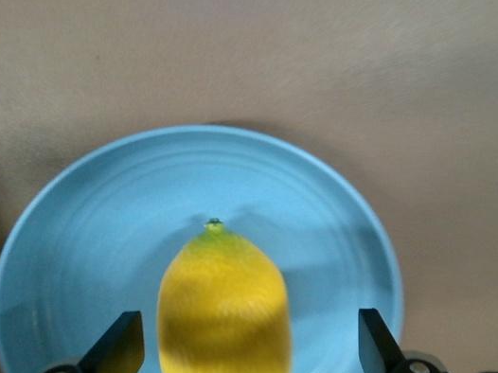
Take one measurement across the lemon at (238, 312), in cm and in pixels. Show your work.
Real size ≈ 5.7 cm
Edge pixels: (157, 312), (288, 312)
Size in the image = 288 - 157 = 131 px
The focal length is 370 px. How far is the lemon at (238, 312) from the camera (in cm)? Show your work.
Depth = focal length × real size / size in the image = 370 × 5.7 / 131 = 16.1 cm
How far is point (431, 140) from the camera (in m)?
0.20
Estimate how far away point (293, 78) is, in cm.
18.8
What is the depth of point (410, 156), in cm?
20.1
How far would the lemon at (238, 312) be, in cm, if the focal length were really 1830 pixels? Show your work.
Depth = focal length × real size / size in the image = 1830 × 5.7 / 131 = 79.6 cm
